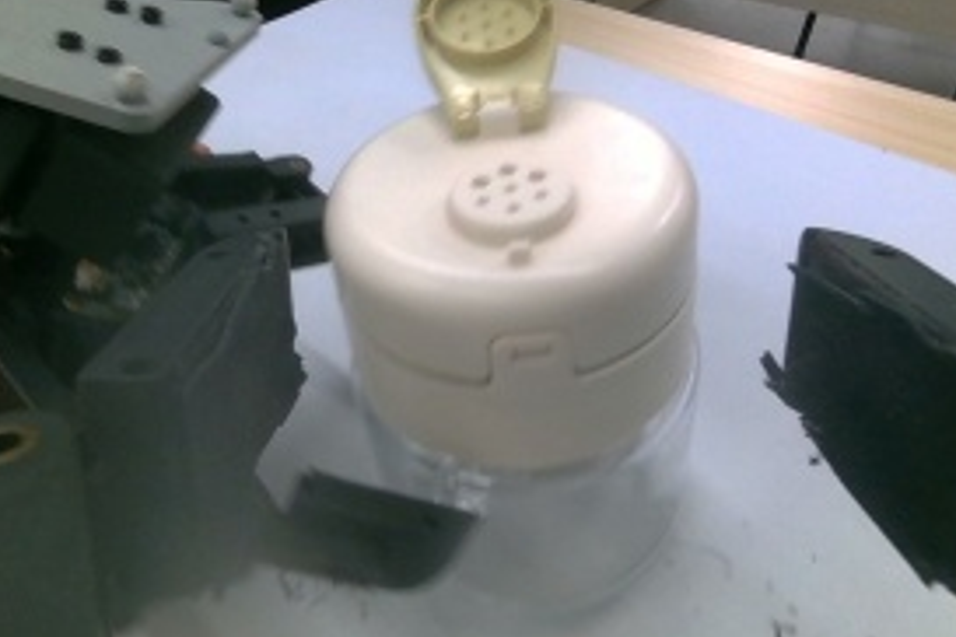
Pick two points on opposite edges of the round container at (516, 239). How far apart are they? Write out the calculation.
Real size ≈ 7.1 cm
Edges: (355, 351), (695, 351)
Size in pixels = 695 - 355 = 340 px
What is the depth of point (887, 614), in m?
0.189
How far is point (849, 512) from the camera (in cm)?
21.1
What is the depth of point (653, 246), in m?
0.139
